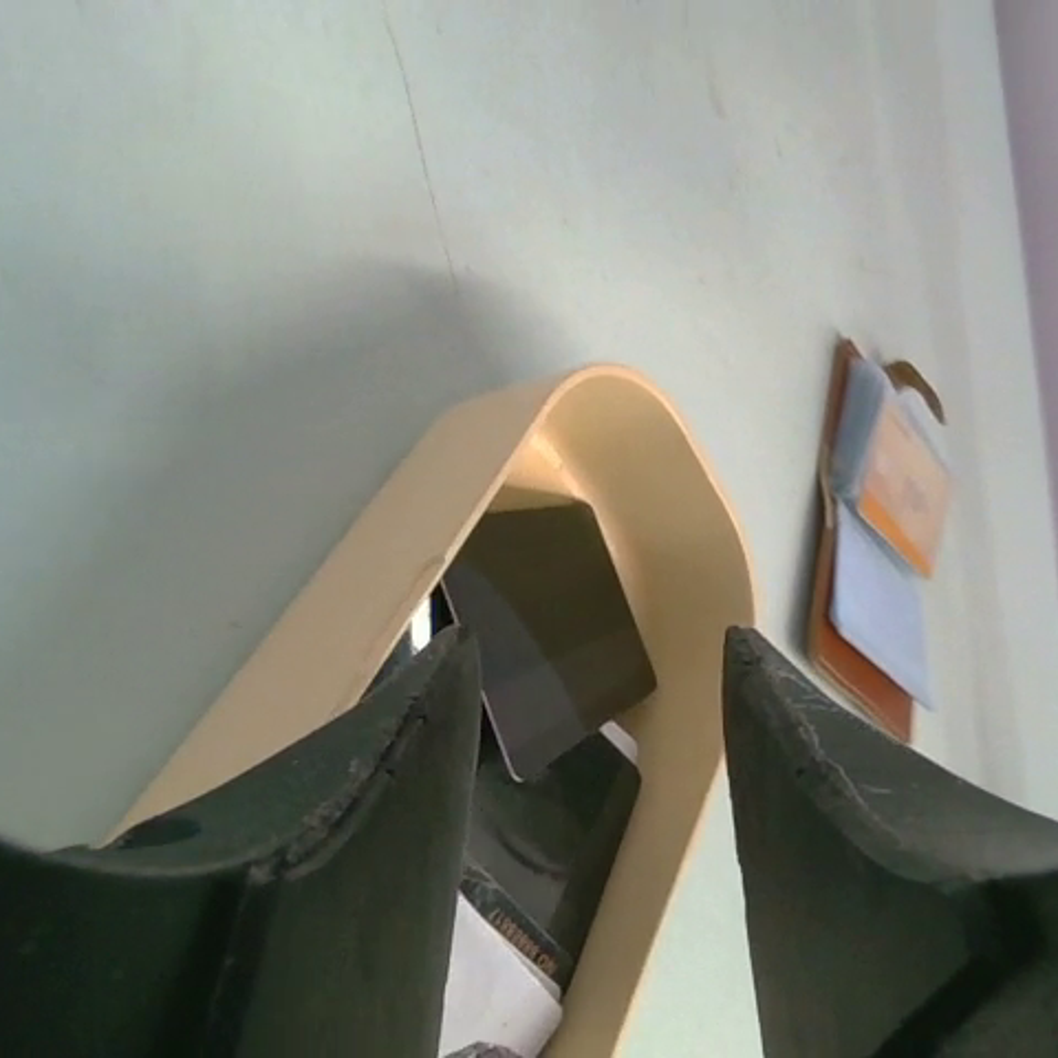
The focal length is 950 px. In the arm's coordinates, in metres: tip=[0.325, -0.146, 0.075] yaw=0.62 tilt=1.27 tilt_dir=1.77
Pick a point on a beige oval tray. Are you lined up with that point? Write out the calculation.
Beige oval tray: at (574, 435)
Spot straight below the gripper: (309, 659)
Gap right in the picture ≈ 0.061 m
Gap up in the picture ≈ 0.057 m
Picture right, in the arm's axes = (cos(yaw), sin(yaw)) = (cos(0.62), sin(0.62)) = (0.814, 0.581)
Picture up, in the arm's axes = (-sin(yaw), cos(yaw)) = (-0.581, 0.814)
Move = gap right * picture right + gap up * picture up = 0.061 * (0.814, 0.581) + 0.057 * (-0.581, 0.814) = (0.017, 0.082) m
Goal = tip + move = (0.325, -0.146) + (0.017, 0.082) = (0.342, -0.064) m
Length of the move = sqrt(0.017^2 + 0.082^2) = 0.084 m
Lined up (within 0.02 m)? 0.084 >= 0.02, so no
